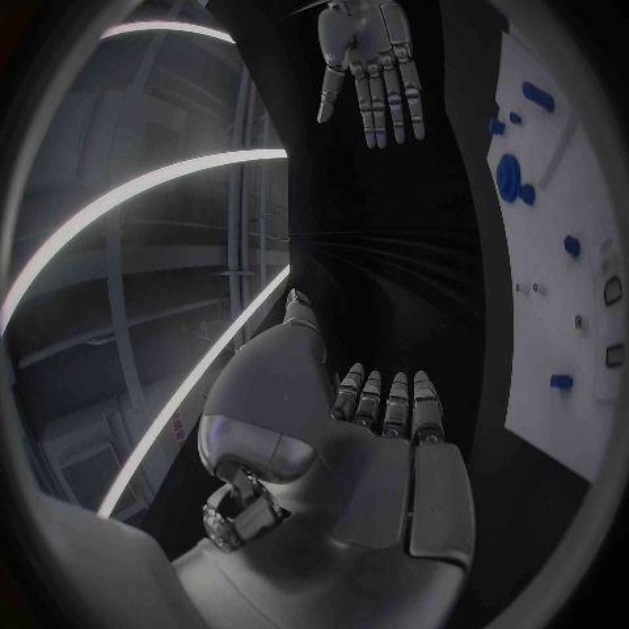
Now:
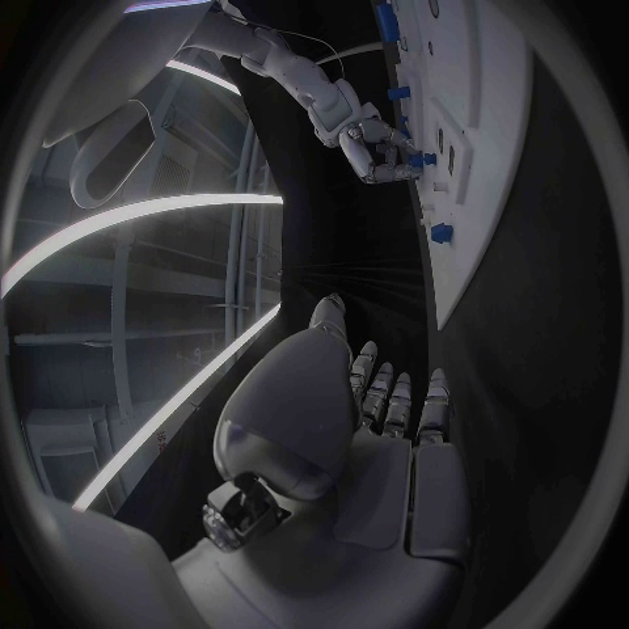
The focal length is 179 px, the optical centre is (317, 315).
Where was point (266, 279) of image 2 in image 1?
[271, 239]
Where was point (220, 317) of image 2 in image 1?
[225, 285]
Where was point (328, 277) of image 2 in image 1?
[342, 246]
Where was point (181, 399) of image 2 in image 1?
[191, 383]
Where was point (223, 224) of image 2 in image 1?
[221, 184]
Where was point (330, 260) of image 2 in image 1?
[345, 227]
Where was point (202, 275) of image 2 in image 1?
[202, 244]
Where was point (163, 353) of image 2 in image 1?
[168, 331]
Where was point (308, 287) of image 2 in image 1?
[320, 257]
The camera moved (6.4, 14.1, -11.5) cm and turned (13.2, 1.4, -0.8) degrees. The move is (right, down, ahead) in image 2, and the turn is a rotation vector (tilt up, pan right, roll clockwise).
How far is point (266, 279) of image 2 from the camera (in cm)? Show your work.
Match in image 1: (271, 239)
Lens distortion: too large to triangulate
Estimated depth ≈ 294.9 cm
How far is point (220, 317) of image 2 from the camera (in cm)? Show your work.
Match in image 1: (225, 285)
Lens distortion: too large to triangulate
Estimated depth ≈ 236.7 cm
